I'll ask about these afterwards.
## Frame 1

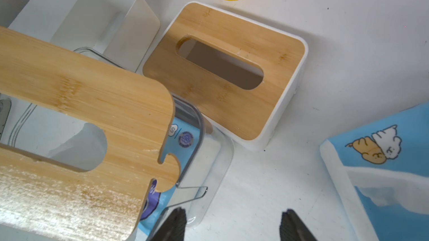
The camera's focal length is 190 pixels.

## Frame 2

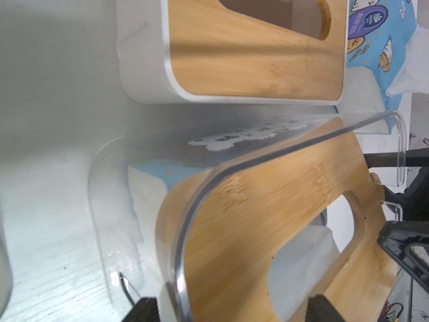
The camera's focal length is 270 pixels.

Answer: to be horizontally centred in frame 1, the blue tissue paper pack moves left.
